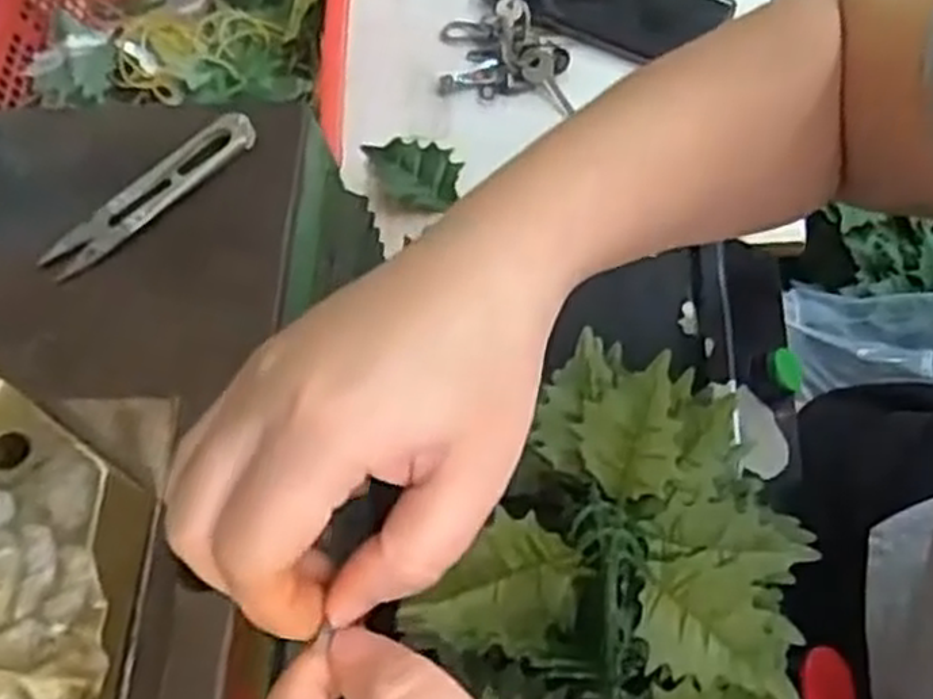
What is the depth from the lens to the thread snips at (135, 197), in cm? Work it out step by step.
Opposite edges: (52, 272), (250, 121)
Physical size across the line of sight ~ 10.8 cm
Size in the image = sqrt((250 - 52)**2 + (272 - 121)**2) = 249 px
Focal length ~ 990 px
Depth = focal length * physical size / size in the image = 990 * 10.8 / 249 = 42.9 cm
